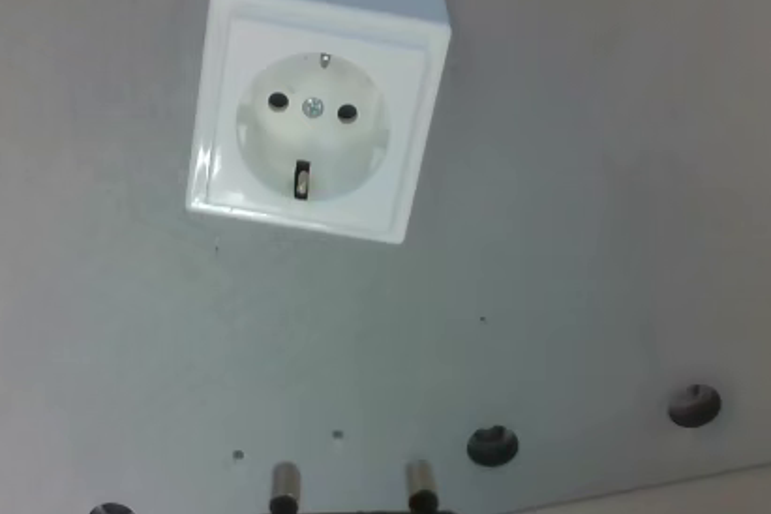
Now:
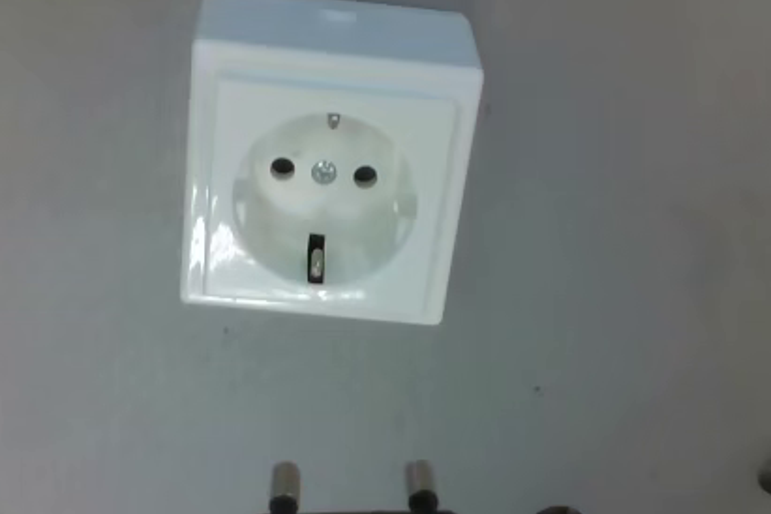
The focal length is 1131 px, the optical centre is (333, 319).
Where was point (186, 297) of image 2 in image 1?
[190, 206]
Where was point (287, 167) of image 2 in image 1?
[282, 101]
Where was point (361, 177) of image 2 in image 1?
[343, 114]
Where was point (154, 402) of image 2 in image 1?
[149, 310]
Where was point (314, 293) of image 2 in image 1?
[298, 208]
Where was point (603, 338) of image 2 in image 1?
[541, 277]
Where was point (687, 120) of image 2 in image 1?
[622, 90]
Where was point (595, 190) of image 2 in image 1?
[541, 145]
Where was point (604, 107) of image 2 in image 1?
[553, 74]
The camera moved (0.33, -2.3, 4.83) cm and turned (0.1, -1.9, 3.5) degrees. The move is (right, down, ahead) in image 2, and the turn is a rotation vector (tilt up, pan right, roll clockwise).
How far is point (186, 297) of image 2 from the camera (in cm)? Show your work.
In image 1: (190, 206)
Lens distortion: small
With the camera's turn undone = (190, 206) rotated by (-0.1, 1.9, -3.5) degrees = (221, 216)
Shift in y = 216 - 297 = -81 px
Pixels from centre = 216 - 319 = -103 px
Depth = (focal length * move down - pixels from centre * move ahead) / shift = (1131 * (-2.3) - (-103) * 4.83) / (-81) = (-2601.3 - (-497.49)) / (-81) = -2103.81 / (-81) = 26.0 cm
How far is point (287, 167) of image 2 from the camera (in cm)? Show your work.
In image 1: (282, 101)
Lens distortion: small
With the camera's turn undone = (282, 101) rotated by (-0.1, 1.9, -3.5) degrees = (306, 106)
Shift in y = 106 - 167 = -61 px
Pixels from centre = 106 - 319 = -213 px
Depth = (focal length * move down - pixels from centre * move ahead) / shift = (1131 * (-2.3) - (-213) * 4.83) / (-61) = (-2601.3 - (-1028.79)) / (-61) = -1572.51 / (-61) = 25.8 cm
